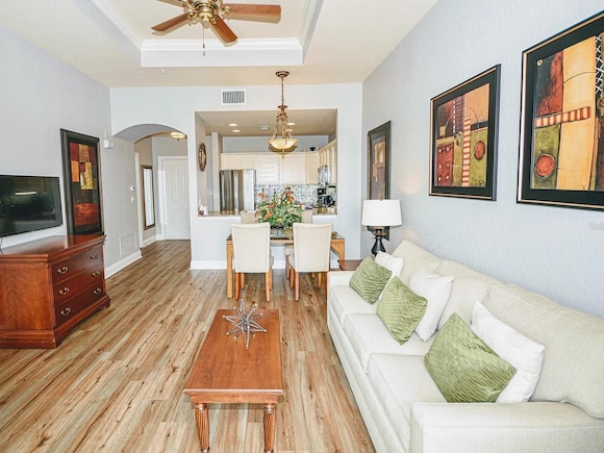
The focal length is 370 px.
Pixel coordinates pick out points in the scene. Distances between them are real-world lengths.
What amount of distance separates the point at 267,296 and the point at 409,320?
2.58 metres

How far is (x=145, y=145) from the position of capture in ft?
29.0

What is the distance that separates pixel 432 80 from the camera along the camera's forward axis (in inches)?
124

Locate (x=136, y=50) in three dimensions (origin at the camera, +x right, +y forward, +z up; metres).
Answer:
(-2.05, 4.58, 2.19)

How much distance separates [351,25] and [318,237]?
90.1 inches

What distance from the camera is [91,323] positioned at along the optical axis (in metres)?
3.86

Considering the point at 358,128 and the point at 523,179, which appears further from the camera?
the point at 358,128

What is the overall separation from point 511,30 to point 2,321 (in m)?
4.45

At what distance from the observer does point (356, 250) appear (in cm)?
616

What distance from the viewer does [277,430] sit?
2197mm

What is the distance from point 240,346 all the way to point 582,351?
5.67 ft

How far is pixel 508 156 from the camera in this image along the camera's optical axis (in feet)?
7.23

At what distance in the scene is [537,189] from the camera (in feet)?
6.34

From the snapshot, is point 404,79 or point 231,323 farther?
point 404,79

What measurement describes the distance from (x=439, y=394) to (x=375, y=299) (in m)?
1.26

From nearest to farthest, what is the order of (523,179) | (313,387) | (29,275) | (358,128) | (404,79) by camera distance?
(523,179) → (313,387) → (29,275) → (404,79) → (358,128)

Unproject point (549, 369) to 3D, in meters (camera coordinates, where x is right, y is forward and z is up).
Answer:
(0.94, 1.42, -0.54)

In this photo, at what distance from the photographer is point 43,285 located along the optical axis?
3201 mm

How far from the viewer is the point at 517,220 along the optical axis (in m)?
2.13

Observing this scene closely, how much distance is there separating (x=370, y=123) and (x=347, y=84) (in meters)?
0.92

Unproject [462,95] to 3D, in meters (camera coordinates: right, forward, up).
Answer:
(1.14, 2.65, 0.93)

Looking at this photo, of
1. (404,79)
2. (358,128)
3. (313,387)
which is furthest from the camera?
(358,128)

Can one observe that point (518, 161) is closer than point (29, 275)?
Yes
